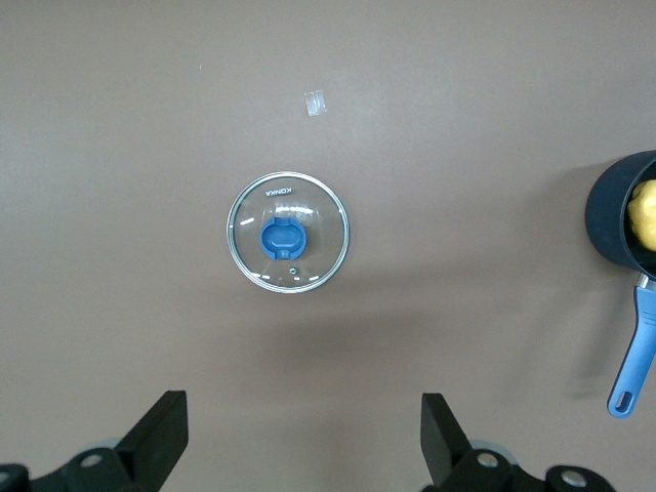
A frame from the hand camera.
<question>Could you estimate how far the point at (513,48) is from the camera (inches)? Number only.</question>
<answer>20.1</answer>
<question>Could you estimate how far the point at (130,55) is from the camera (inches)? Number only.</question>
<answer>21.0</answer>
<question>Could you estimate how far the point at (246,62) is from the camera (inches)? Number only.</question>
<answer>20.8</answer>
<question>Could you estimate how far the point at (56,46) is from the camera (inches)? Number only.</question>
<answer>21.1</answer>
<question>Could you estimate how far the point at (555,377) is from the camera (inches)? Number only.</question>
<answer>22.8</answer>
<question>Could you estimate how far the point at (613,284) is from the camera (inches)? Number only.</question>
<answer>21.8</answer>
